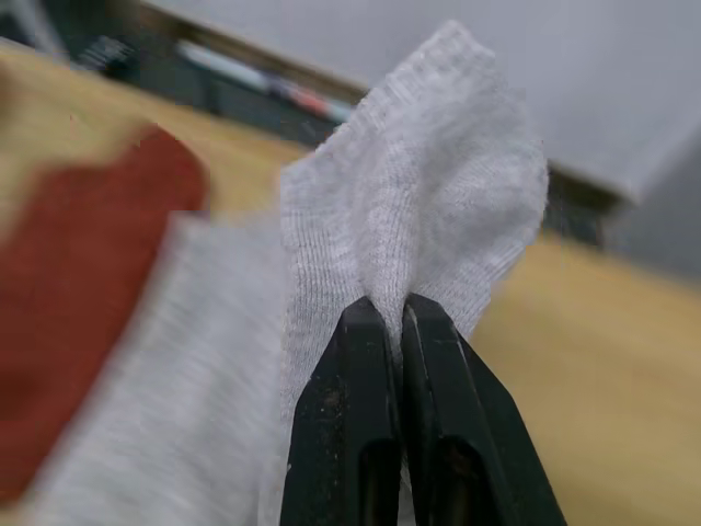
What's the range from the camera to the grey sock near (422, 208)? Reply in plain English.
It's roughly 10 centimeters from the lens.
Could you estimate how far the spot at pixel (448, 230) is from the camera? Reply in plain English.
I'd estimate 11 centimeters.
Tell me the distance from the viewpoint to the spot at pixel (71, 395). Reply in plain English.
Looks like 19 centimeters.
From this vantage point, how far off is the spot at pixel (13, 347)? Reply in plain English.
Its depth is about 20 centimeters.
I'm wondering how far the grey sock near (422, 208) is from the spot at pixel (314, 185). Reply in plain English.
About 3 centimeters apart.
Give me the range from the camera to the spot at pixel (314, 185). Reply in plain English.
It's about 12 centimeters away.
